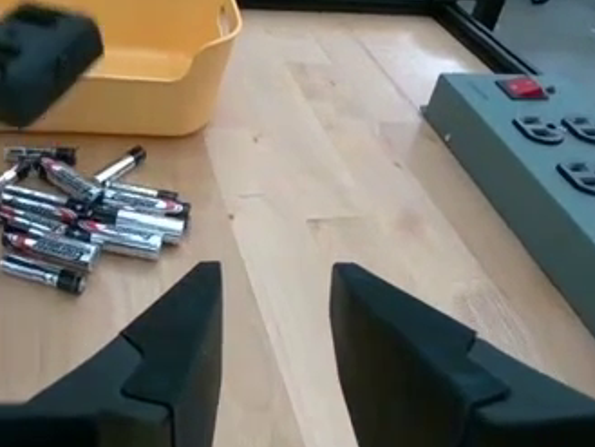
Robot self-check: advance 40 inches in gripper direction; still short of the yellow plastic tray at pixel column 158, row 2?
Nope
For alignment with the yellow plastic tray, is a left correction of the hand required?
Yep
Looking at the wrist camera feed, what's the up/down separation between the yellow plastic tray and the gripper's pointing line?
Up by 1 inch
